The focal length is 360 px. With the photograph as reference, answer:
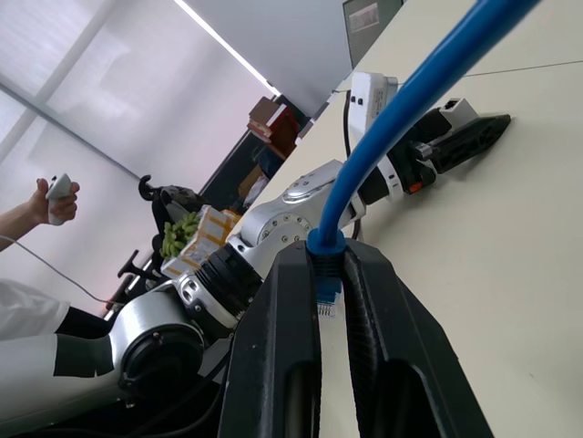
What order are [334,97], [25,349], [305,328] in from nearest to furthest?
[305,328] < [25,349] < [334,97]

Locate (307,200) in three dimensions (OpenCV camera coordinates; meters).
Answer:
(0.017, -0.016, 0.308)

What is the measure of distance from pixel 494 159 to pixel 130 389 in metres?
0.343

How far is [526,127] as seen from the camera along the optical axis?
284 mm

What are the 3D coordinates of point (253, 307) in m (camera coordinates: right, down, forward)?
(-0.007, 0.017, 0.070)

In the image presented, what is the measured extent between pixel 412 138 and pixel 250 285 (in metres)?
0.188

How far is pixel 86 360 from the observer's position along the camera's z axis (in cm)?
27.8

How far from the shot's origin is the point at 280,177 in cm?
70.4

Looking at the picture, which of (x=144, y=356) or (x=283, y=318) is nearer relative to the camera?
(x=283, y=318)

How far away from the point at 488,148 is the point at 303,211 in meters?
0.166

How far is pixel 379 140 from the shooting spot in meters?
0.067

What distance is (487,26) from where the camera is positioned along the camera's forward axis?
52 mm

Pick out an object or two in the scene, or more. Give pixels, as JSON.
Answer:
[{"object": "blue cable", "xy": [401, 109]}]

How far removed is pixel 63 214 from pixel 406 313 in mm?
1041

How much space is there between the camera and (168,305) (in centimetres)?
30.3

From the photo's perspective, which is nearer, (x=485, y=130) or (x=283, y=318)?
(x=283, y=318)

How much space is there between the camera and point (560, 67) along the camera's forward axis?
11.40 inches

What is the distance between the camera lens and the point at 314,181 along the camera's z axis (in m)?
0.332
